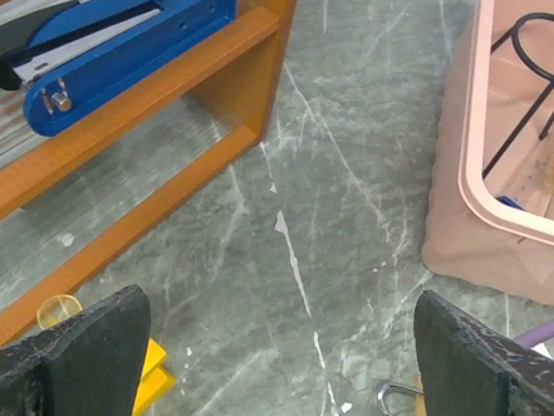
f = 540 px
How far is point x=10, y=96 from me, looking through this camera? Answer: Approx. 326 millimetres
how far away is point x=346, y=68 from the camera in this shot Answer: Approx. 586 millimetres
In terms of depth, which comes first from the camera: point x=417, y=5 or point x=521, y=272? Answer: Point x=521, y=272
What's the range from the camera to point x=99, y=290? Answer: Approx. 430 millimetres
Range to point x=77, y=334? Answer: Approx. 106 millimetres
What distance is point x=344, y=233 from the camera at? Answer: Approx. 487 millimetres
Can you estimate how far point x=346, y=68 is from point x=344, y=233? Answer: Approx. 198 millimetres
